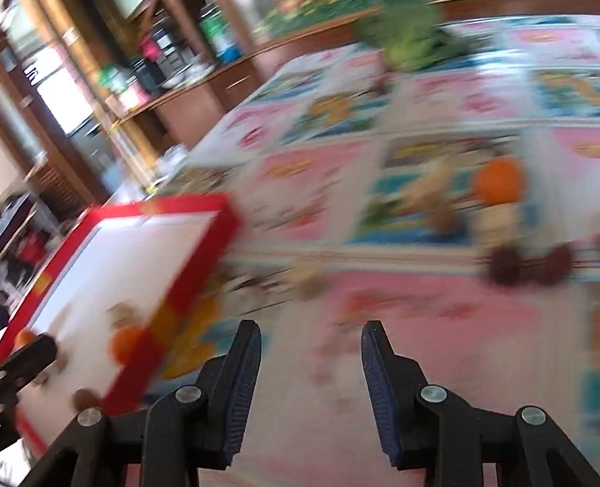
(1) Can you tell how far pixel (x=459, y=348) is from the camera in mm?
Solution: 142 mm
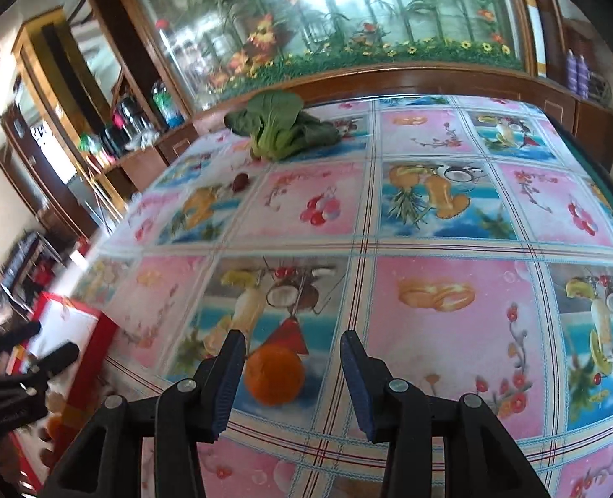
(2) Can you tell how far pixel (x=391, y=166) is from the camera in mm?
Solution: 270 mm
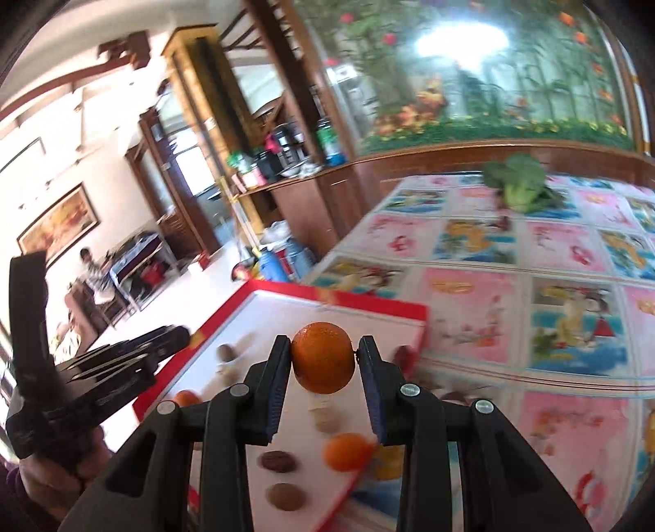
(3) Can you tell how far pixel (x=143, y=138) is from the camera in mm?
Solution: 2542 mm
